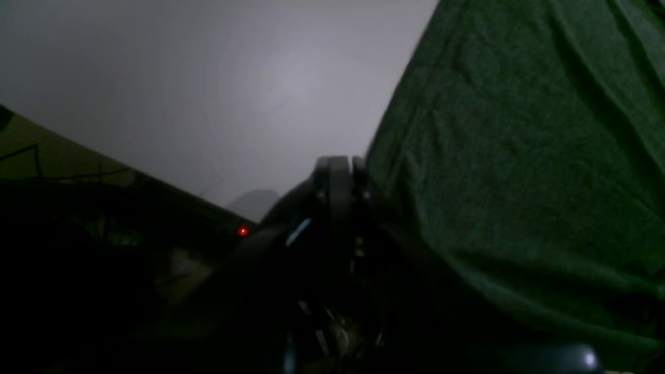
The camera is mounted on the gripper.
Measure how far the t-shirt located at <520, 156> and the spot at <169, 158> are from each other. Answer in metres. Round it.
0.23
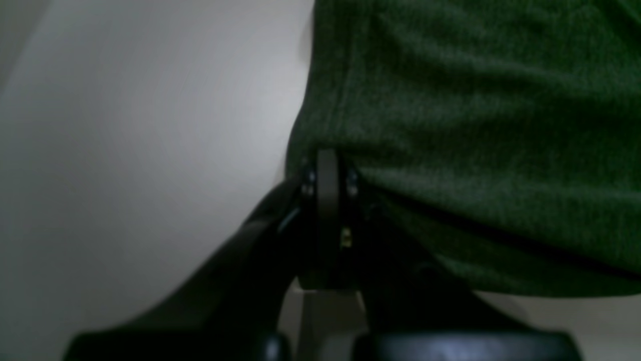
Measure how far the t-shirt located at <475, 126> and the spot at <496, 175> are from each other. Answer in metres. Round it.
0.02
